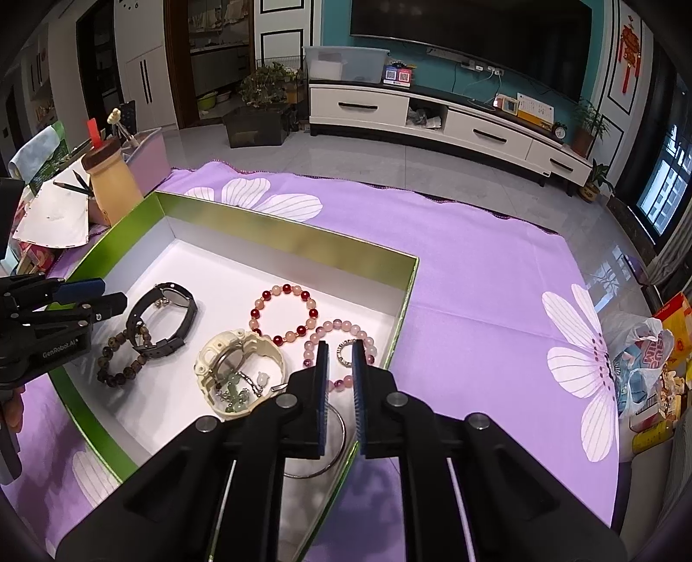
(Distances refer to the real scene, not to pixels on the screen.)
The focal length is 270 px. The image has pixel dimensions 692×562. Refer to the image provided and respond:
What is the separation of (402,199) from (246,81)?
5.675 ft

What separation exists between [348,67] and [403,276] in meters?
1.608

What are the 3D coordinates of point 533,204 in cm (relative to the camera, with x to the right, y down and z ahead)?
(114.9, -46.2, 125.3)

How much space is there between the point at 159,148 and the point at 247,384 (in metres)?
0.429

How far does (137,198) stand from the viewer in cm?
27.5

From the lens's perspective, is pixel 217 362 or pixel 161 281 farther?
pixel 161 281

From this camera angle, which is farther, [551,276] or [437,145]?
[437,145]

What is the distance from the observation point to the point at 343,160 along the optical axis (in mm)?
1352

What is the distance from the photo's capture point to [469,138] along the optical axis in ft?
4.419

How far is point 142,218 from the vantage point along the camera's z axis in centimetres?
22.1

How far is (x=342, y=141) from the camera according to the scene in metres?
1.527

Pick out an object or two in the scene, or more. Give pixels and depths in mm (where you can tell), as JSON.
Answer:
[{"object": "cream watch", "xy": [236, 368], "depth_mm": 182}, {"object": "small sparkly ring", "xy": [344, 348]}, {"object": "pink bead bracelet", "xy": [346, 327]}, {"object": "red-and-pink bracelet", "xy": [283, 314]}, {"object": "purple flowered cloth", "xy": [476, 281], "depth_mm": 256}, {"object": "thin bangle", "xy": [333, 454]}]

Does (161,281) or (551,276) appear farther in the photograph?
(551,276)

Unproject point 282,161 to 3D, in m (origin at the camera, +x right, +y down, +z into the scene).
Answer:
(-0.332, -0.664, 1.344)

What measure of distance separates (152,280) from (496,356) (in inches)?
13.89

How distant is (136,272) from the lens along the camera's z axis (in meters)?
0.233

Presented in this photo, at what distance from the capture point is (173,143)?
5.495 feet

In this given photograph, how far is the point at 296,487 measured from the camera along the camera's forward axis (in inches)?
5.28
